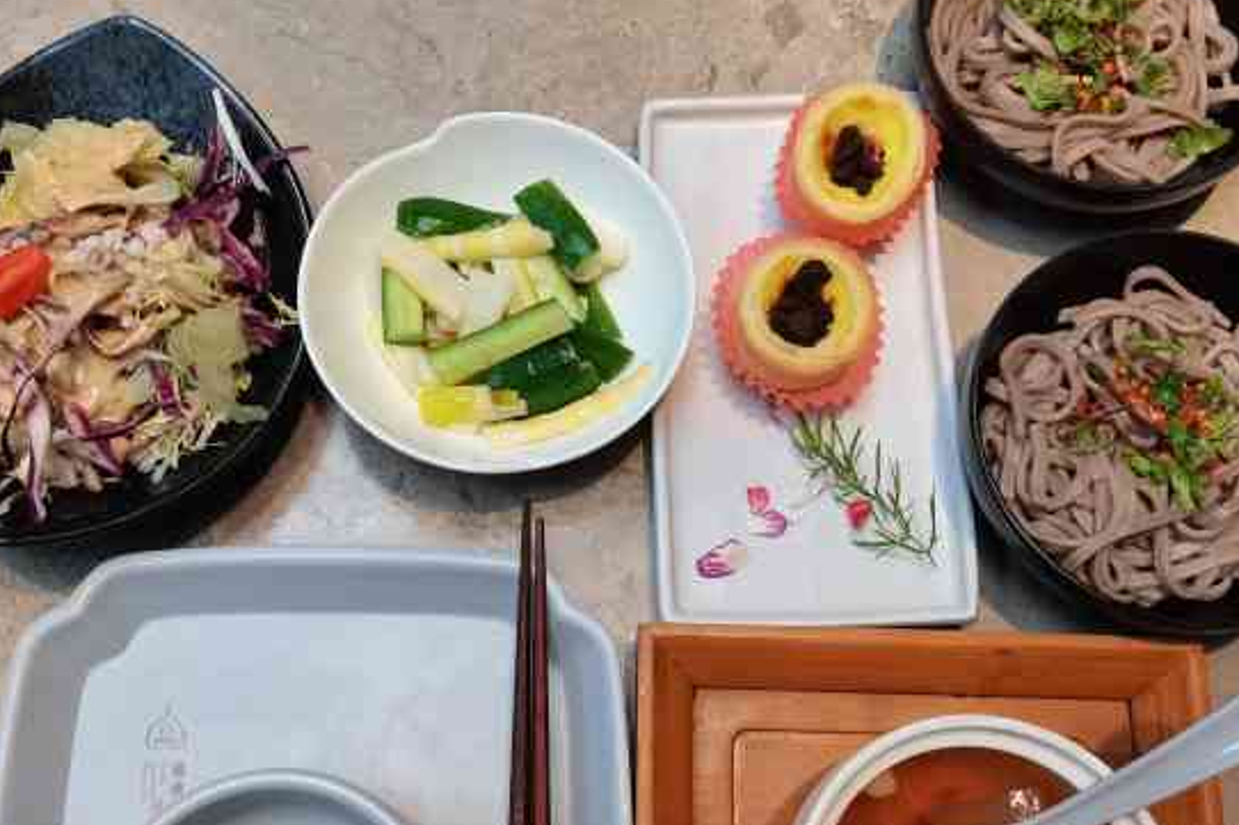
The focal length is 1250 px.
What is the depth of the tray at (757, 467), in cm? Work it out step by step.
Endpoints: (799, 96), (815, 623)
Actual span ≈ 20.0 cm
Span in the image = √((815 − 799)² + (623 − 96)²) = 527 px
Distance from the camera = focal length × actual span / span in the image = 1250 × 20.0 / 527 = 47.4 cm
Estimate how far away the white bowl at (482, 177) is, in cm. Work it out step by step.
Endpoints: (296, 292), (694, 292)
Actual span ≈ 14.7 cm
Span in the image = 694 − 296 = 398 px
Distance from the camera = focal length × actual span / span in the image = 1250 × 14.7 / 398 = 46.2 cm
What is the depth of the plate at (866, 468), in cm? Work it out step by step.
Endpoints: (796, 95), (813, 625)
Actual span ≈ 20.1 cm
Span in the image = √((813 − 796)² + (625 − 95)²) = 530 px
Distance from the camera = focal length × actual span / span in the image = 1250 × 20.1 / 530 = 47.4 cm
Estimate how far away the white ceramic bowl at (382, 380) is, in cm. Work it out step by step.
Endpoints: (296, 292), (696, 292)
Actual span ≈ 14.8 cm
Span in the image = 696 − 296 = 400 px
Distance from the camera = focal length × actual span / span in the image = 1250 × 14.8 / 400 = 46.2 cm
